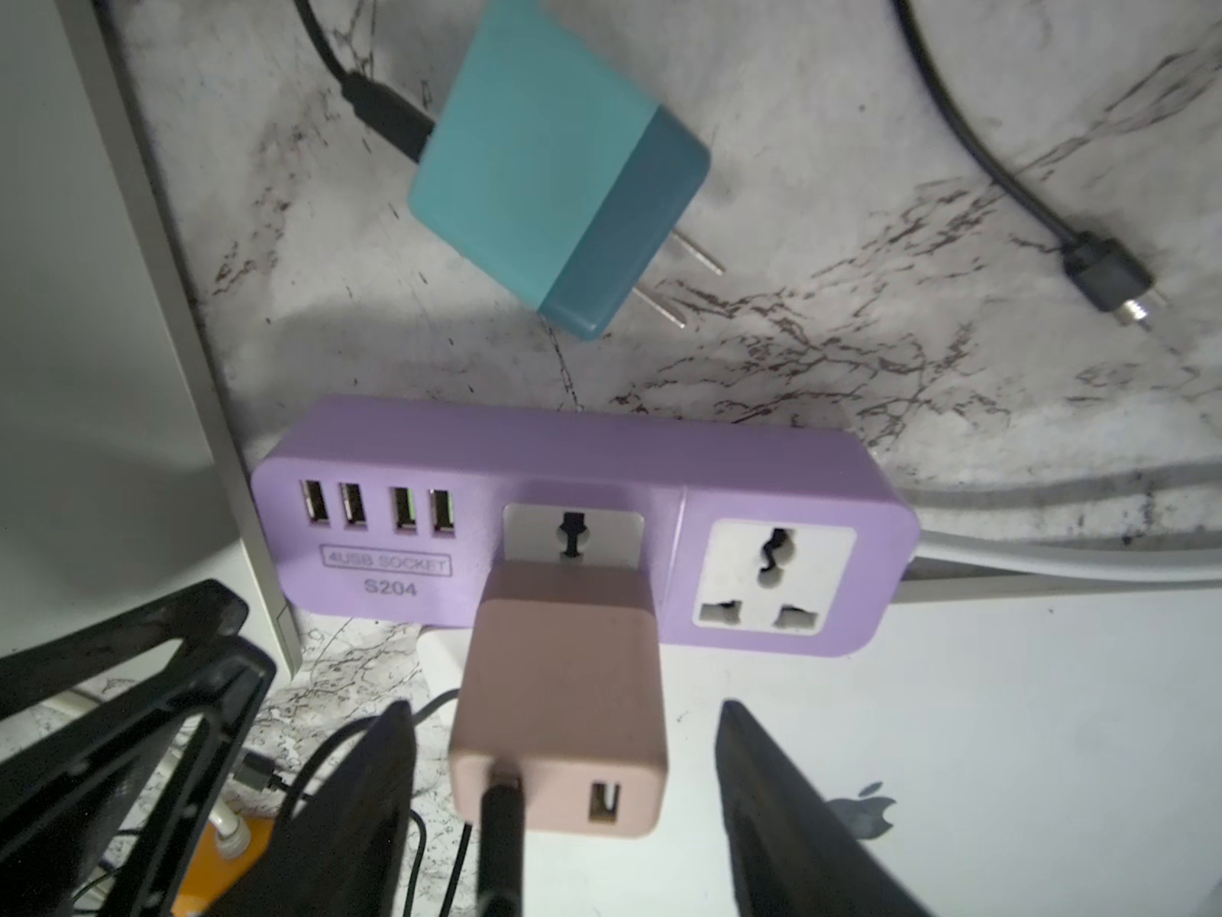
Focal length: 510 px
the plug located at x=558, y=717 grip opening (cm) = 3.9
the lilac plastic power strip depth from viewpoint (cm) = 11.9
